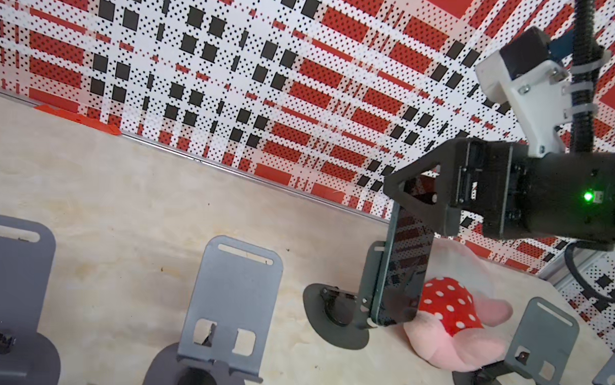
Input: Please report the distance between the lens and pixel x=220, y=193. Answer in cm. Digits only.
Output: 47.6
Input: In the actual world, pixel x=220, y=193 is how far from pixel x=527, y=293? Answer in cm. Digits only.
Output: 60.3
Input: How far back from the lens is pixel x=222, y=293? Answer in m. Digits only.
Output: 0.225
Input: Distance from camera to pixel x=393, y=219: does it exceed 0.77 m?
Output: No.
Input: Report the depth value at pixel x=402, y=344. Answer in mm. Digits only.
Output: 420
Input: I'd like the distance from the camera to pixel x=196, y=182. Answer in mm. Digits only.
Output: 468
